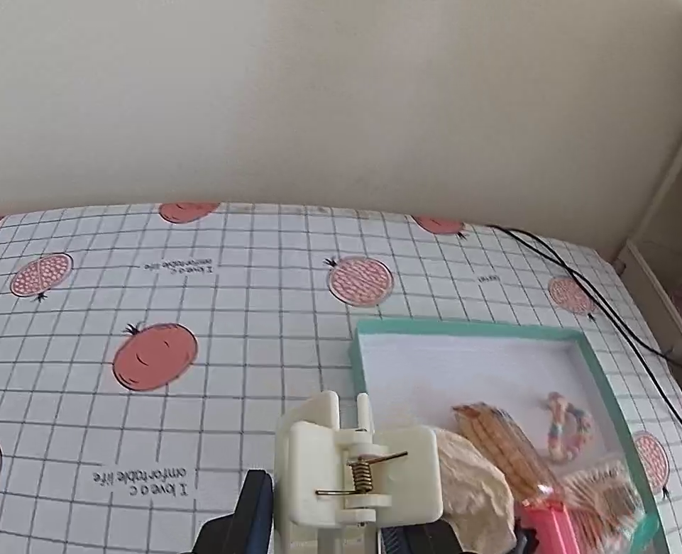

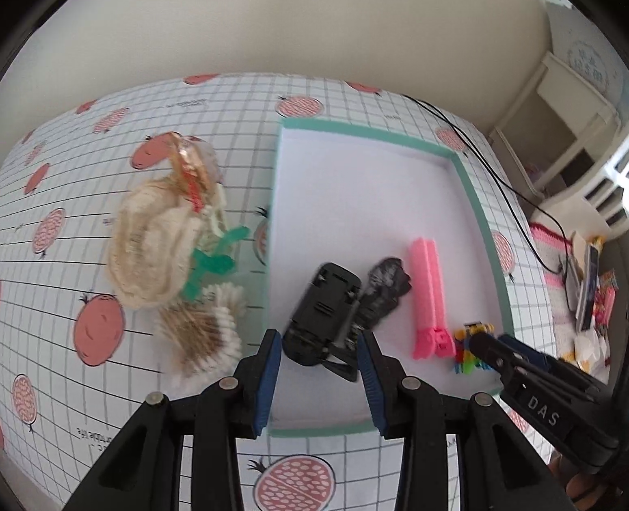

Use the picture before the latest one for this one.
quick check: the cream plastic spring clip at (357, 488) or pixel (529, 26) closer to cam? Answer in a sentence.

The cream plastic spring clip at (357, 488) is nearer.

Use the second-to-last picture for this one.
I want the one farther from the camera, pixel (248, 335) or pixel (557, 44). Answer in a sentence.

Pixel (557, 44) is the more distant one.

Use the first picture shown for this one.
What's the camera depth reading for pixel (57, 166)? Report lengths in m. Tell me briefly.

Estimated at 0.459 meters.

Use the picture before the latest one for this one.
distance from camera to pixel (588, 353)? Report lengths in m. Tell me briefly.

Looks like 0.355 meters.

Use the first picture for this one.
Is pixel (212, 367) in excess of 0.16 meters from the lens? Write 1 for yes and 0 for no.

1

